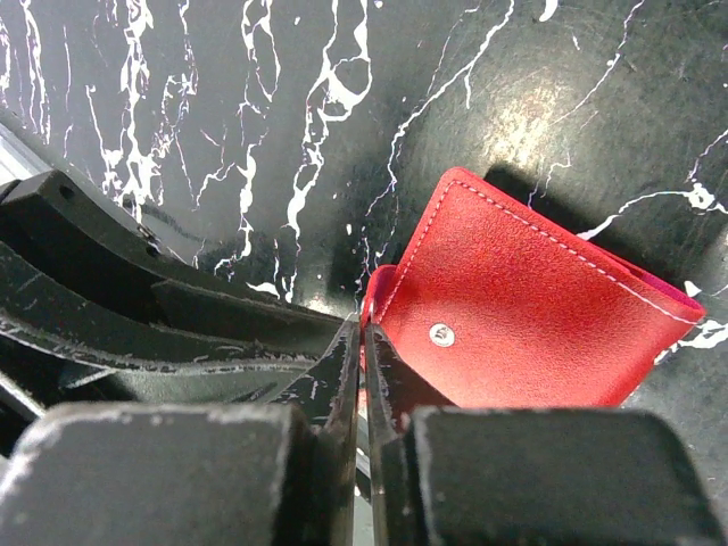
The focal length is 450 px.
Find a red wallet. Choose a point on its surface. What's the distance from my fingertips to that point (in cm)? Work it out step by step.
Where the fingertips would meet: at (363, 336), depth: about 14.9 cm
Red wallet: at (506, 309), depth: about 13.7 cm
Forward = object depth - fingertip depth = 13.7 - 14.9 = -1.2 cm
Right of the fingertips: about 4.4 cm
Down from the fingertips: about -0.9 cm
Distance = sqrt(forward^2 + right^2 + down^2) = sqrt((-1.2)^2 + 4.4^2 + (-0.9)^2) = 4.6 cm
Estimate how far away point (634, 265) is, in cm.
12.7
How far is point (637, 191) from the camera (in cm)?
12.5
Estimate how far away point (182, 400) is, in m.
0.14
